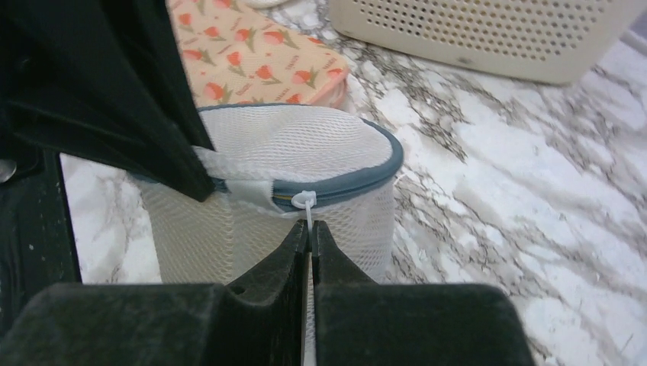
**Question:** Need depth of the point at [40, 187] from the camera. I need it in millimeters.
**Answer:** 333 millimeters

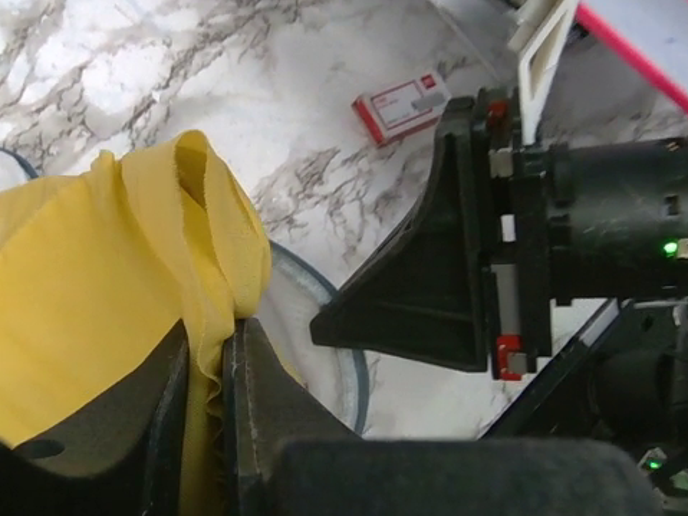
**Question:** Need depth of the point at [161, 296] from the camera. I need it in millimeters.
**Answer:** 150 millimeters

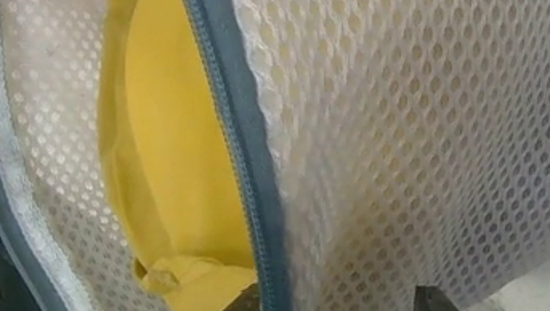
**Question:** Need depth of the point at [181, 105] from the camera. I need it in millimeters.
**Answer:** 205 millimeters

